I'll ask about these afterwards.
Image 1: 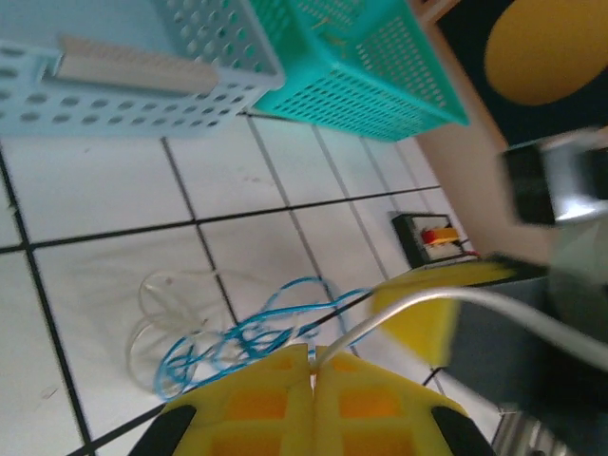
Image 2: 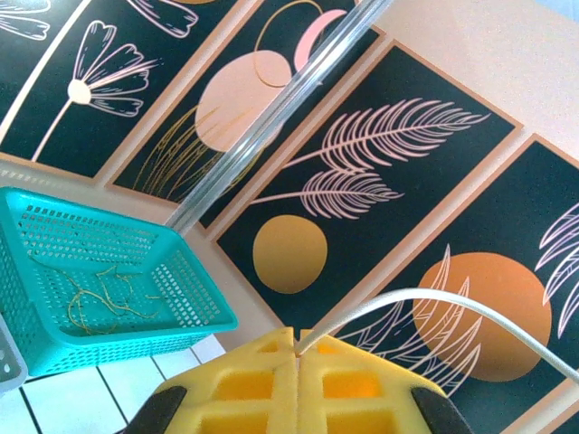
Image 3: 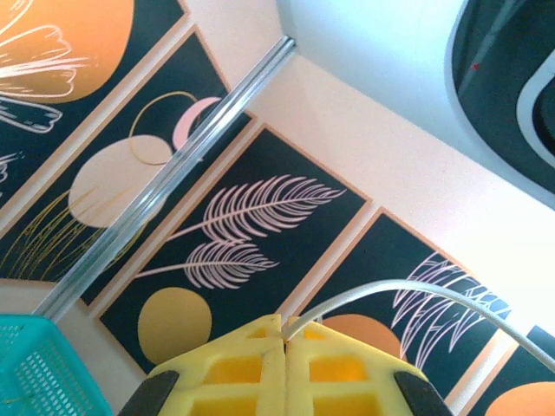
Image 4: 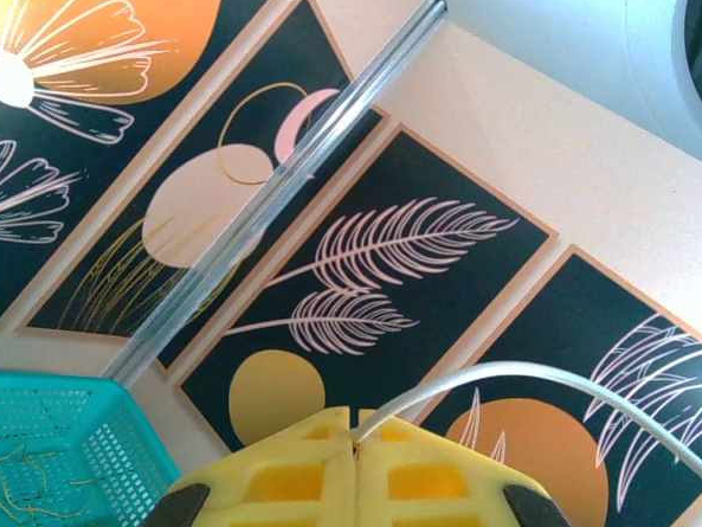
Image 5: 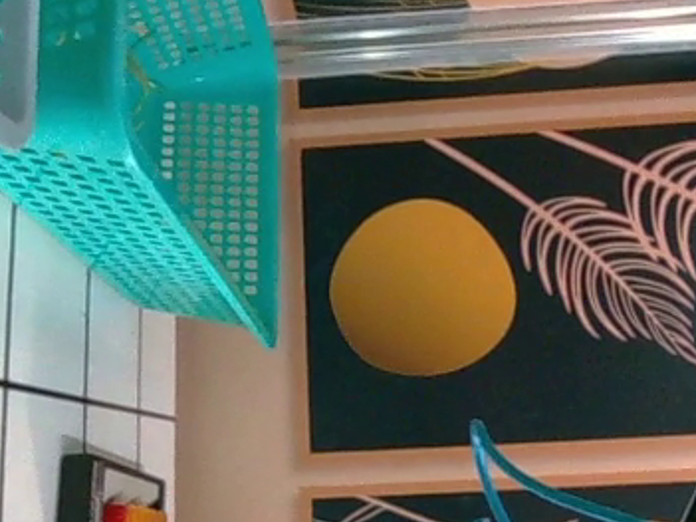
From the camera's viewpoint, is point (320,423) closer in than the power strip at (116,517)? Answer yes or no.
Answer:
no
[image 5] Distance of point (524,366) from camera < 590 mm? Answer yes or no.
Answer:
no
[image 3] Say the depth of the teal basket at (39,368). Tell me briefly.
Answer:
634 mm, roughly.
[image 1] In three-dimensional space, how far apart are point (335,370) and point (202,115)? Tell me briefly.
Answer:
Best guess: 224 mm.
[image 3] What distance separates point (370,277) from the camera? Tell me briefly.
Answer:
Maybe 717 mm.
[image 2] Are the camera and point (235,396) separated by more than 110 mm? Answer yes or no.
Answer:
no
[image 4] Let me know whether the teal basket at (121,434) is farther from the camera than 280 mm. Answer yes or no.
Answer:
yes
